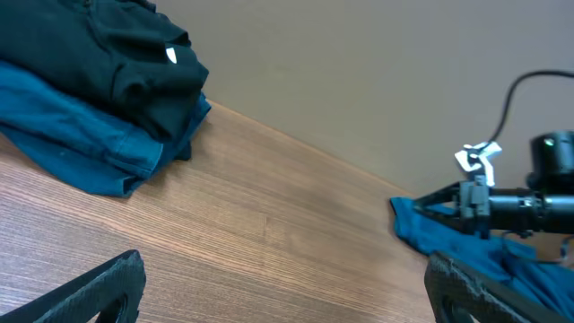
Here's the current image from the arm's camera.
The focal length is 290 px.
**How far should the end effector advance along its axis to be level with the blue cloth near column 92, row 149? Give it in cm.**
19.0 centimetres

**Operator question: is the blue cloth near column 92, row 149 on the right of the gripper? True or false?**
false

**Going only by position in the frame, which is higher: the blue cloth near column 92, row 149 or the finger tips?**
the blue cloth near column 92, row 149

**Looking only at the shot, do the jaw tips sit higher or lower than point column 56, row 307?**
higher

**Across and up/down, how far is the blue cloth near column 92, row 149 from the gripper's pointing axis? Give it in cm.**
left 19.2 centimetres, then down 4.2 centimetres

